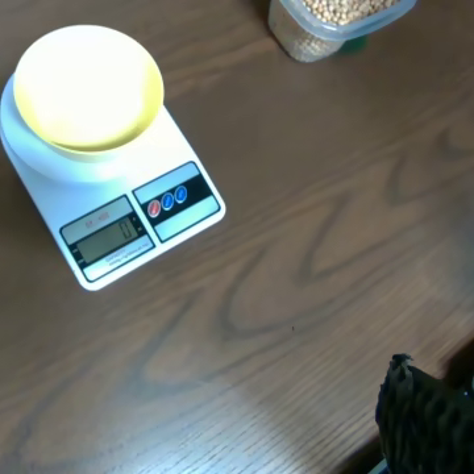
To push the pale yellow bowl at (87, 83) out of the shot without it ever being centred, should the camera turn left or right? right
Were the white scale at (124, 212) exchanged with an item placed at the very middle of the picture, in which direction, left or right, would the item be carried? left
